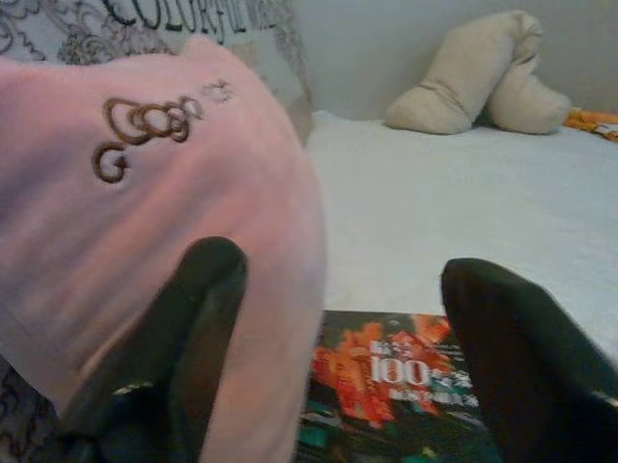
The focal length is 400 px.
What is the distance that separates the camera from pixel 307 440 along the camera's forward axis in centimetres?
26.0

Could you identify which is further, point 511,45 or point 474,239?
point 511,45

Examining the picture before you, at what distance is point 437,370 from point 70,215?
282 mm

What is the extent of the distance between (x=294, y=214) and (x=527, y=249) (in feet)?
1.358

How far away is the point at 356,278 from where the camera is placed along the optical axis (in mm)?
437

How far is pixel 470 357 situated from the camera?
3.42 inches

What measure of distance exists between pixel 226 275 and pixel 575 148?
1094 millimetres

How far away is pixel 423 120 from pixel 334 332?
83.7cm

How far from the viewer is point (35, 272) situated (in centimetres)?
11.2

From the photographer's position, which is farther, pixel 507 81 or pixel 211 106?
pixel 507 81

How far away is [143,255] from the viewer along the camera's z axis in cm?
12.7

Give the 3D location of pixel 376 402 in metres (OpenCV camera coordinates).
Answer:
(0.047, 0.124, 0.284)

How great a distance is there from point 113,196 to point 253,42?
27.30 inches

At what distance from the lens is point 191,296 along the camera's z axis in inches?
2.82

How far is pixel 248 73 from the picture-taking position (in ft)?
0.816

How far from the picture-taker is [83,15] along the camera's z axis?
0.292 meters

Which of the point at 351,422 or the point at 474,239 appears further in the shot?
the point at 474,239

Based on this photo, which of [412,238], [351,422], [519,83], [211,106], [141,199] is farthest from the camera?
[519,83]

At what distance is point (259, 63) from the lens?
748mm

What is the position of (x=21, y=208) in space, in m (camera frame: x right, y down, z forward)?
(-0.080, -0.006, 0.108)

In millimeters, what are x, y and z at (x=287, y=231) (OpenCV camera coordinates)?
(-12, 0, 196)

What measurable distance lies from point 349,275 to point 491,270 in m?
0.355

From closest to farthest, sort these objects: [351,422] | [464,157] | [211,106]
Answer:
[211,106], [351,422], [464,157]
